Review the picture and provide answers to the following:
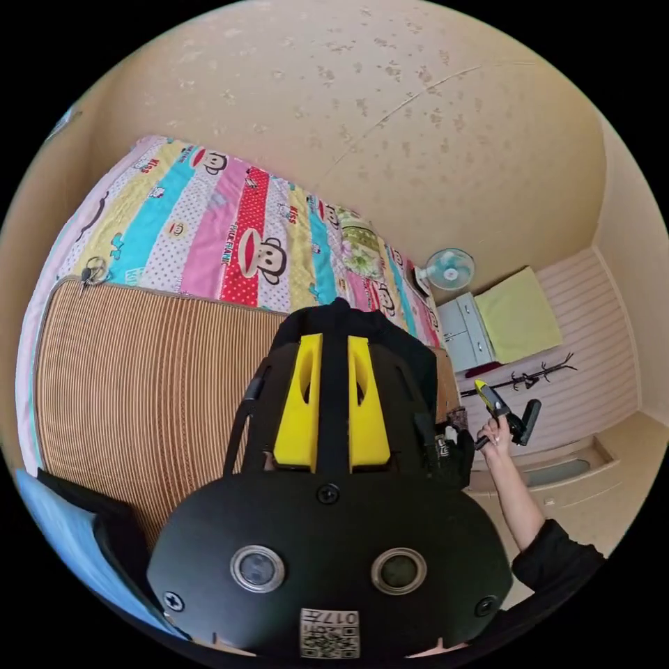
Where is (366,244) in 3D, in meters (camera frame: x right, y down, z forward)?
(0.163, -0.556, 1.039)

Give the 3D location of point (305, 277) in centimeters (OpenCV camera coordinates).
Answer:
(-12.3, -24.7, 72.3)

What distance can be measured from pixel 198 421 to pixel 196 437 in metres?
0.035

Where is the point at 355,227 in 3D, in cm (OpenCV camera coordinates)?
(10.5, -66.3, 103.1)

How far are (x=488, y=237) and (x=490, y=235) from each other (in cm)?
2.7

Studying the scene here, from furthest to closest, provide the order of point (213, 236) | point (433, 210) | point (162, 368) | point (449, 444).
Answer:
point (433, 210) > point (449, 444) > point (213, 236) > point (162, 368)

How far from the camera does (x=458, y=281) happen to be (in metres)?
1.353

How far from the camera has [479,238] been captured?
4.489ft

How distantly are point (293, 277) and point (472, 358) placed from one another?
233.2 cm

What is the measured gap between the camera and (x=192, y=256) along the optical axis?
44.7 centimetres

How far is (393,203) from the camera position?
106.7cm

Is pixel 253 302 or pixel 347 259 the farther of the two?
pixel 347 259

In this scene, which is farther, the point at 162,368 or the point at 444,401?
the point at 444,401

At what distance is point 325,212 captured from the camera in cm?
97.2

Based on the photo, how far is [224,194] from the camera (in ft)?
1.868

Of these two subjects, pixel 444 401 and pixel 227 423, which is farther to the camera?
pixel 444 401

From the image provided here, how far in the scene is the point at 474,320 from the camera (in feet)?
6.962

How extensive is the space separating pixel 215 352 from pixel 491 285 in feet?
10.185

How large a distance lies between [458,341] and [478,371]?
0.513 m

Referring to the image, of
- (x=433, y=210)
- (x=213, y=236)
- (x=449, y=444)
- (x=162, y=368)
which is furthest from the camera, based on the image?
(x=433, y=210)

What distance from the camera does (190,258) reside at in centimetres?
44.0

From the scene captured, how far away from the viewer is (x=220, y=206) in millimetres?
547

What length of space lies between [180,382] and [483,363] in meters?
2.644
